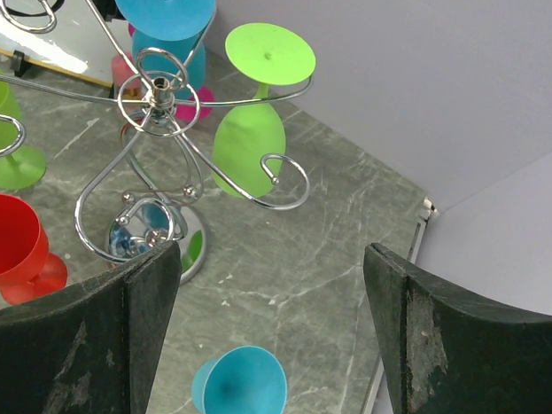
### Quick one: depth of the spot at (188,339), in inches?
Relative to the camera, the spot at (188,339) sits at a depth of 19.2 inches.

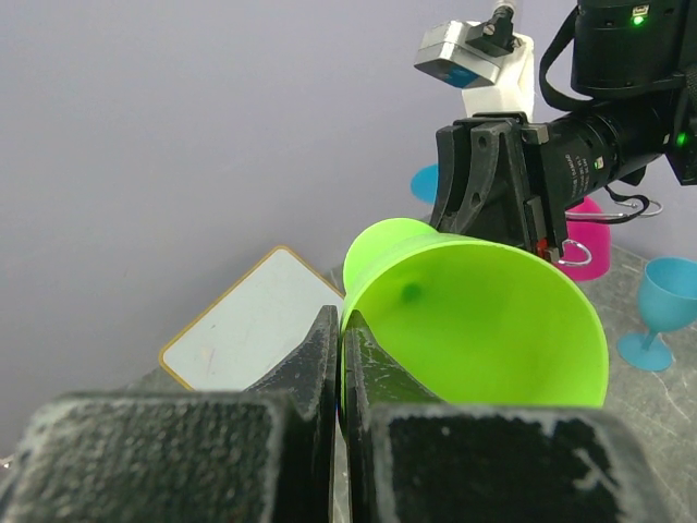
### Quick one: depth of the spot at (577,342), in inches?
Relative to the camera, the spot at (577,342) sits at a depth of 5.2 inches.

